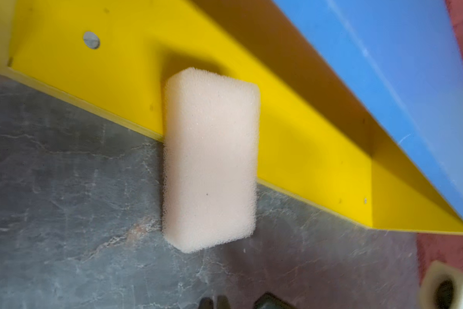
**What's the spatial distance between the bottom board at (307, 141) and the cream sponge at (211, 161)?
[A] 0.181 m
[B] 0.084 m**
[A] 0.181 m

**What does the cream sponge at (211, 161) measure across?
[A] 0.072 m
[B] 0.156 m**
[A] 0.072 m

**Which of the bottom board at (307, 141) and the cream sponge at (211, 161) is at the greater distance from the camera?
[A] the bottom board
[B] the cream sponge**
[A] the bottom board

